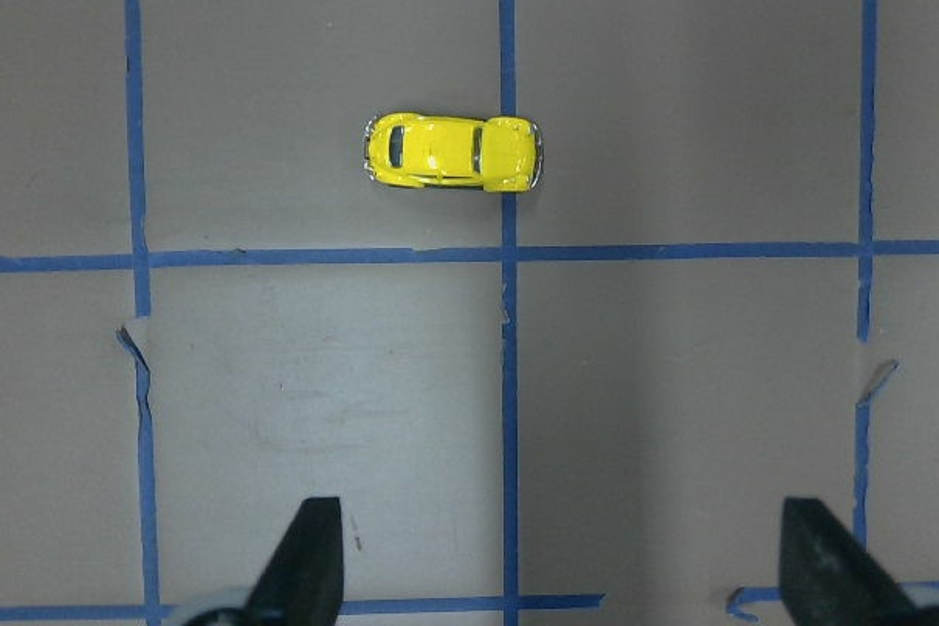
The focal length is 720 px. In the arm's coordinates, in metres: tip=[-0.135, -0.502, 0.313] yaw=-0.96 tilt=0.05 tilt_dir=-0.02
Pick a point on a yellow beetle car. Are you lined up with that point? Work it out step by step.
Yellow beetle car: at (493, 154)
Going straight down, the gripper lands at: (504, 313)
Error right in the image ≈ -0.007 m
Error up in the image ≈ 0.103 m
Image right, in the arm's axes = (cos(yaw), sin(yaw)) = (cos(-0.96), sin(-0.96)) = (0.574, -0.819)
Image up, in the arm's axes = (-sin(yaw), cos(yaw)) = (0.819, 0.574)
Move = error right · image right + error up · image up = -0.007 · (0.574, -0.819) + 0.103 · (0.819, 0.574) = (0.080, 0.065) m
Goal = tip + move = (-0.135, -0.502) + (0.080, 0.065) = (-0.055, -0.437) m
Length of the move = √(0.080² + 0.065²) = 0.103 m
Lined up (within 0.02 m)? 0.103 ≥ 0.02, so no
